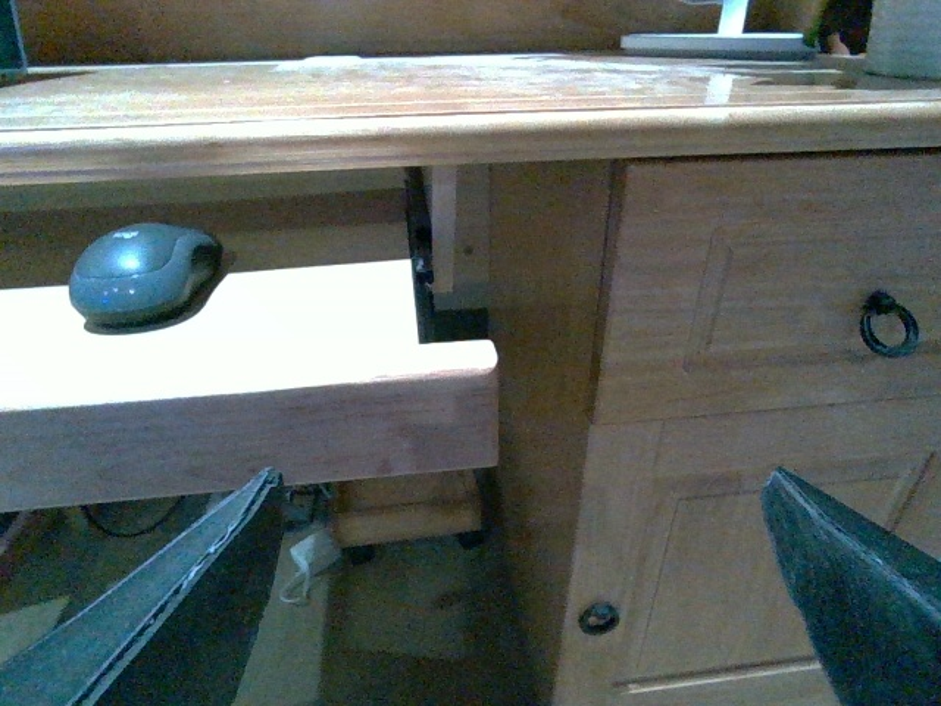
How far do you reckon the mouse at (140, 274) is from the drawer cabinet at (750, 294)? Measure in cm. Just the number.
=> 36.0
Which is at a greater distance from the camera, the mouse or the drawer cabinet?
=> drawer cabinet
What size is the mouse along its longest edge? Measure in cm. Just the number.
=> 7.8
